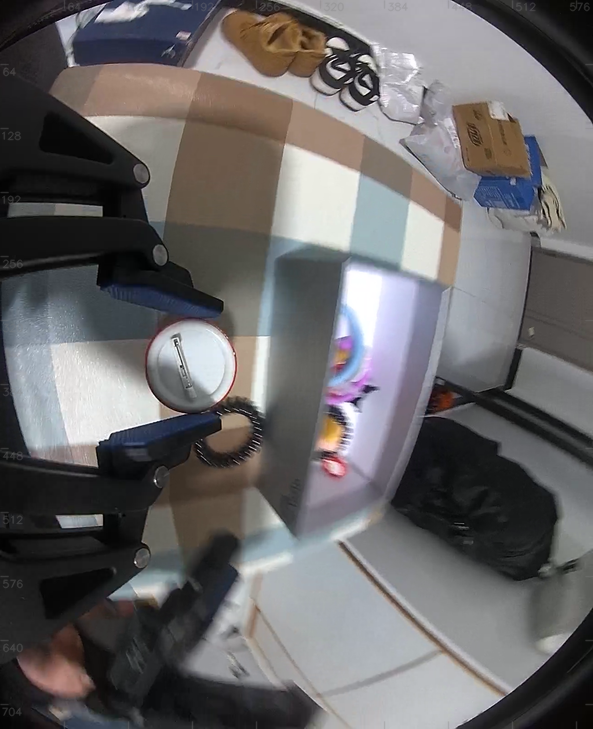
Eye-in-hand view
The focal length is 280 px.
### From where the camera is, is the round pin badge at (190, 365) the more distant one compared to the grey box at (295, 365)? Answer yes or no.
No.

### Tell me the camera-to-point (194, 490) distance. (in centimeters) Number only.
18.9

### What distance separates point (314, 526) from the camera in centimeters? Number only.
18.1

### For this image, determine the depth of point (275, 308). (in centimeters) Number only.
16.8

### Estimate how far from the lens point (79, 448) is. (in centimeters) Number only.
13.6

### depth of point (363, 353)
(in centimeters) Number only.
19.5

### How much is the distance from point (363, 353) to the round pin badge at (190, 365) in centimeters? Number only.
12.4

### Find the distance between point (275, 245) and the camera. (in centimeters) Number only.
16.0

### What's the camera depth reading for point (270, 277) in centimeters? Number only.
16.6

